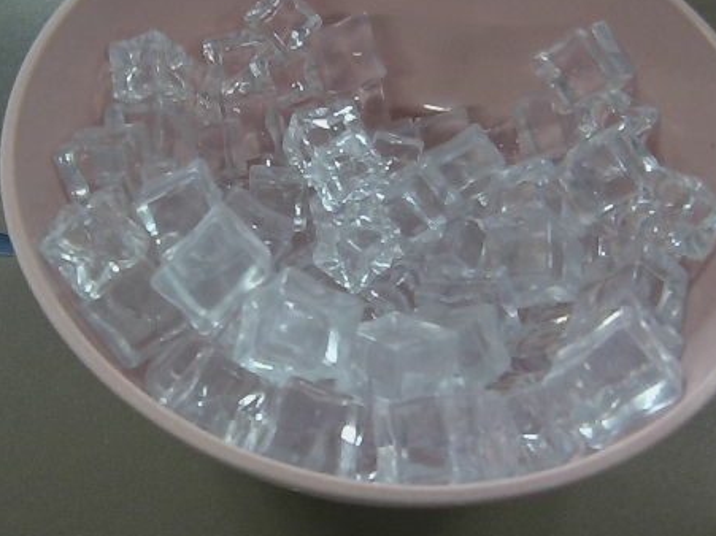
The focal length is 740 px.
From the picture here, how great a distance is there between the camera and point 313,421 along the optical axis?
0.175 meters

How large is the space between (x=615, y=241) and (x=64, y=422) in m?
0.187

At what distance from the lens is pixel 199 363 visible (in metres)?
0.183

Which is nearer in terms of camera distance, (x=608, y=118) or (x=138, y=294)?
(x=138, y=294)

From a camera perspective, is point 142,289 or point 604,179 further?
point 604,179

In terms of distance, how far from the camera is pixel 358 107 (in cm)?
26.8

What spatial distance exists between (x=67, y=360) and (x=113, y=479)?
1.83 inches

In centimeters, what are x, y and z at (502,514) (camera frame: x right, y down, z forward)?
(4.7, 8.0, 24.3)

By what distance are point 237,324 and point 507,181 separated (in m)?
0.098

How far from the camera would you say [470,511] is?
0.798 feet

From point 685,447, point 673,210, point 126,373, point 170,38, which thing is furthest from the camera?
point 685,447

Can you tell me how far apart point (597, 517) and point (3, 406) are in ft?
0.657

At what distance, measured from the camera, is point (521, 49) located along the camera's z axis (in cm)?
26.8

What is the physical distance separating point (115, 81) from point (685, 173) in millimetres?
177

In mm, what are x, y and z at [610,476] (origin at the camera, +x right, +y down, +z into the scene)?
(84, 70, 253)

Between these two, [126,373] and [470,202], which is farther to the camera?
[470,202]

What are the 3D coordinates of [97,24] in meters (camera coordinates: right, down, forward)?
(-0.078, -0.073, 0.217)

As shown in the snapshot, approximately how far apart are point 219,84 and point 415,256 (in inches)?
3.57

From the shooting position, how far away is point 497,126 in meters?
0.267

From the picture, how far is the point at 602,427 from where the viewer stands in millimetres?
176

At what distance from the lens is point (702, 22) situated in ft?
0.738

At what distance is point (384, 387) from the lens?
0.183m

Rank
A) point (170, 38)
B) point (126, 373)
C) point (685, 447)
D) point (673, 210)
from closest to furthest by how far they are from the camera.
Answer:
point (126, 373), point (673, 210), point (170, 38), point (685, 447)
